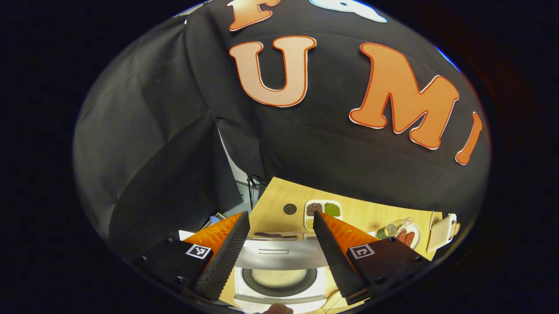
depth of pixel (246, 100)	607 mm
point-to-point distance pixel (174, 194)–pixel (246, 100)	658 mm
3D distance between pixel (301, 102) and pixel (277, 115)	135 mm
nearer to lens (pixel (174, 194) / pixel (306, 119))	pixel (306, 119)
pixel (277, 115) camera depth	536 mm
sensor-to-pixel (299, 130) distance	525 mm
